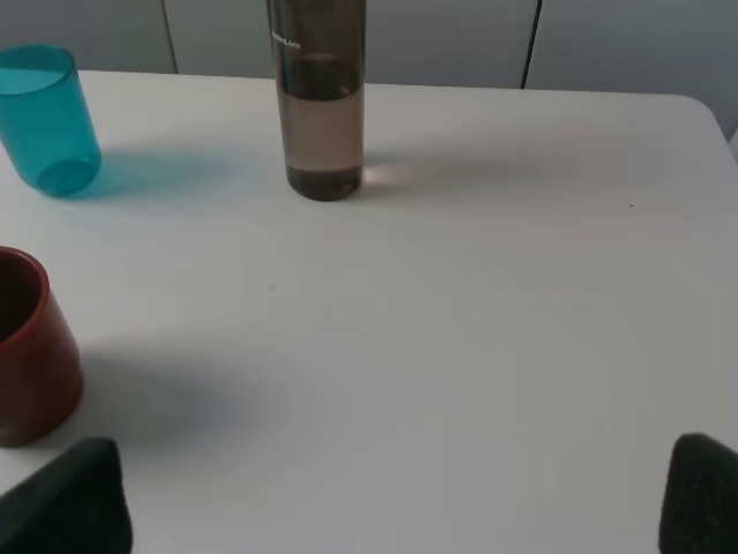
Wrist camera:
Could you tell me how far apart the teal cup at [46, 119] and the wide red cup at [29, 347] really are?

20.9 cm

